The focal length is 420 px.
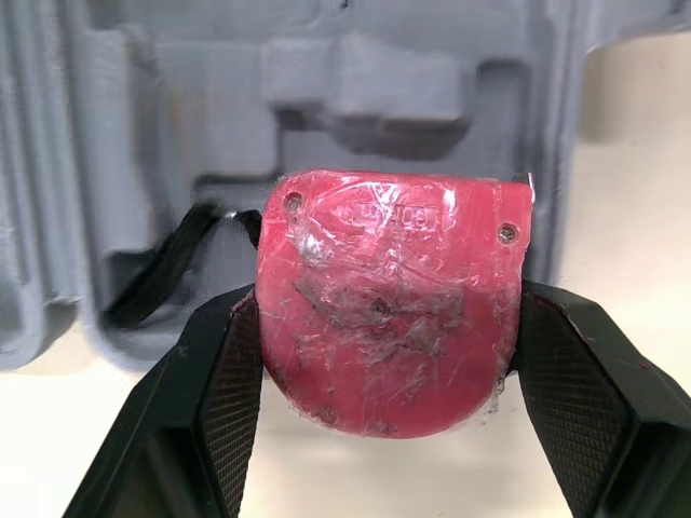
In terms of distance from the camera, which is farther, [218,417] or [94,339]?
[94,339]

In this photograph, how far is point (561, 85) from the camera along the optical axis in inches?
3.62

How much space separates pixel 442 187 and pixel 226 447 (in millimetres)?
62

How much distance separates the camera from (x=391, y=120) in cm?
10.1

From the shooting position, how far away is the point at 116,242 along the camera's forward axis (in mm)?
104

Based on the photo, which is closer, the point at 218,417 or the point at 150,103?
the point at 218,417

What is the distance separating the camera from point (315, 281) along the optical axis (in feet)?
0.281

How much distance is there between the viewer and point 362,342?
3.36 inches

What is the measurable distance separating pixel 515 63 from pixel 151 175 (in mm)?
92

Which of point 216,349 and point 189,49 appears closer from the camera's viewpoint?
point 216,349

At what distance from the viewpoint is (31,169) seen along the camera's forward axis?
96 millimetres

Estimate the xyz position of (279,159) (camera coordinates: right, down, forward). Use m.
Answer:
(-0.018, -0.026, 0.108)

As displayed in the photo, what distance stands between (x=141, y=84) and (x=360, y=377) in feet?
0.280

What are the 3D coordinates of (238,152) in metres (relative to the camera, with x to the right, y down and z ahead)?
(-0.028, -0.027, 0.106)

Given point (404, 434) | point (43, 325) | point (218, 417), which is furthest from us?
point (43, 325)

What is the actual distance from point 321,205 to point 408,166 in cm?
3.4

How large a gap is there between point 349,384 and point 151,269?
0.193 feet

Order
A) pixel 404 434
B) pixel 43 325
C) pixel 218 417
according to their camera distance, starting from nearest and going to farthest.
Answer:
pixel 218 417, pixel 404 434, pixel 43 325

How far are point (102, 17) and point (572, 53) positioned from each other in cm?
10.7

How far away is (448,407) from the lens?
85mm

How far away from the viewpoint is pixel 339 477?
0.368 feet

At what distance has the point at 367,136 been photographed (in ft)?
0.348

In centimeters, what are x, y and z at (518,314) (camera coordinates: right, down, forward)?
(3.6, 1.1, 8.8)
